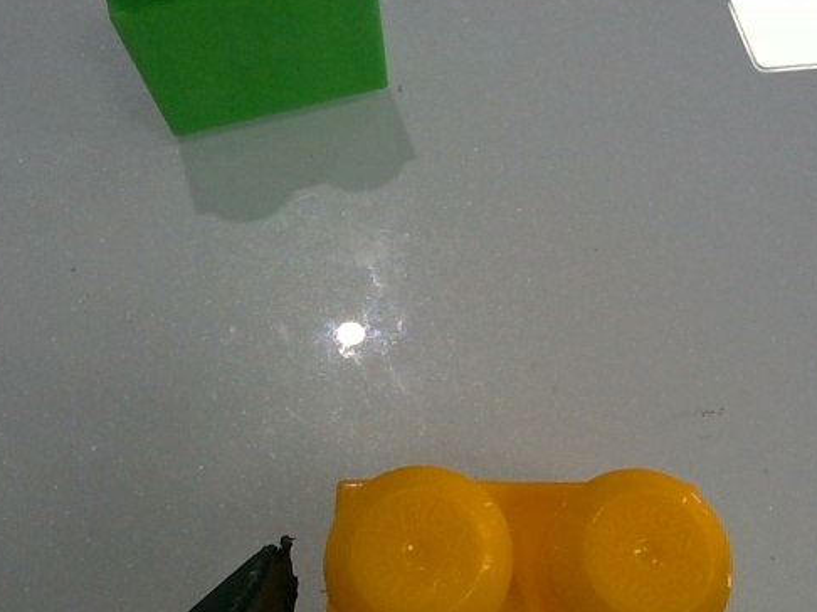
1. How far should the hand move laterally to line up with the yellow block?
0.3 centimeters to the left
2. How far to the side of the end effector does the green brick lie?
6.9 centimeters to the left
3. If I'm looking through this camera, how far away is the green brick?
17.0 centimeters
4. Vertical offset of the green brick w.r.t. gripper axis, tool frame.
6.0 centimeters up
